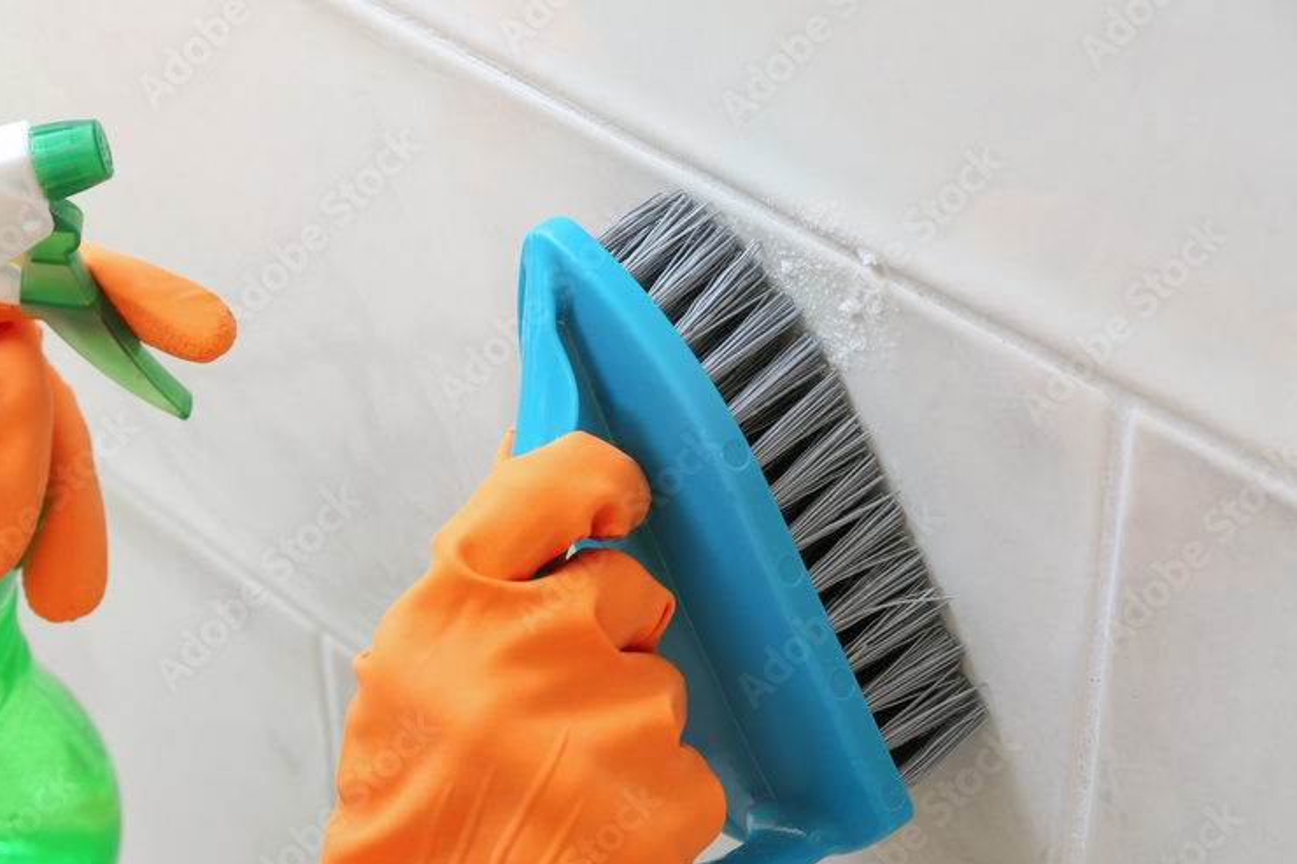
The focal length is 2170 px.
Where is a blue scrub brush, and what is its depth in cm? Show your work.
Pixel: (751, 530)
Endpoints: (619, 225), (877, 840)
Span in pixels = √((877 − 619)² + (840 − 225)²) = 667 px
Actual span ≈ 15.4 cm
Distance = focal length × actual span ÷ span in pixels = 2170 × 15.4 ÷ 667 = 50.1 cm
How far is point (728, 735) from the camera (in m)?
0.509
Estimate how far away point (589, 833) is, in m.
0.453
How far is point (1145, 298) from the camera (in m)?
0.456
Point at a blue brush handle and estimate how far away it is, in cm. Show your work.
Pixel: (708, 566)
Endpoints: (551, 219), (840, 850)
Span in pixels = √((840 − 551)² + (850 − 219)²) = 694 px
Actual span ≈ 15.5 cm
Distance = focal length × actual span ÷ span in pixels = 2170 × 15.5 ÷ 694 = 48.5 cm
